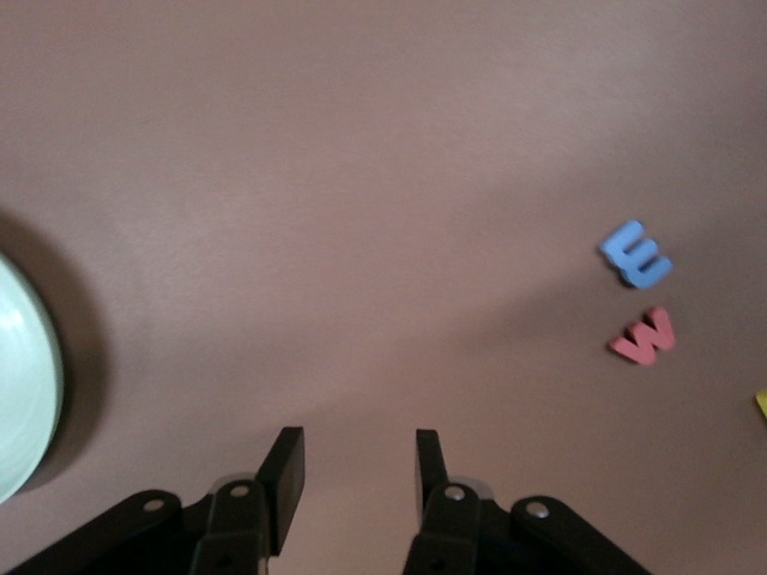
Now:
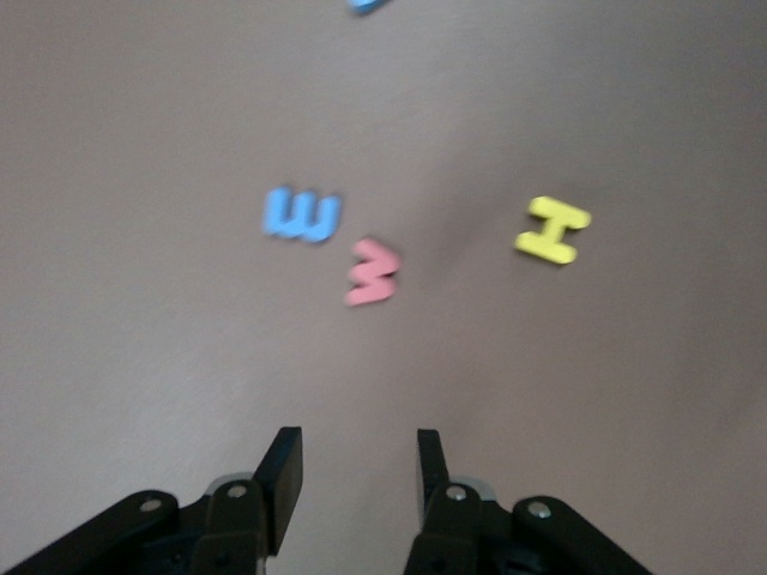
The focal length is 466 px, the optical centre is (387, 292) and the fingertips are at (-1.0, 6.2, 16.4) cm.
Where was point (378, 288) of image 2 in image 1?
[641, 351]
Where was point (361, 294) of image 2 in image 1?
[626, 346]
